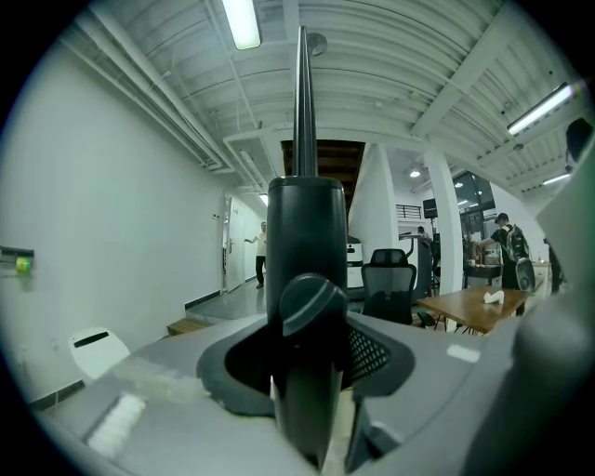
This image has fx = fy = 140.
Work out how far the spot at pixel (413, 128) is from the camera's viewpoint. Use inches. Around 52.1in
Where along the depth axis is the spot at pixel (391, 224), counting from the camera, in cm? Around 149.2cm
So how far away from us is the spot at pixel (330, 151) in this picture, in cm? Around 190.6cm
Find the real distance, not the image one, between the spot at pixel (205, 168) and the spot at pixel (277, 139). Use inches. Around 52.8in
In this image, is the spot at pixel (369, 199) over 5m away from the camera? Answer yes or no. No
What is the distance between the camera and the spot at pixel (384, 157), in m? Around 1.555m
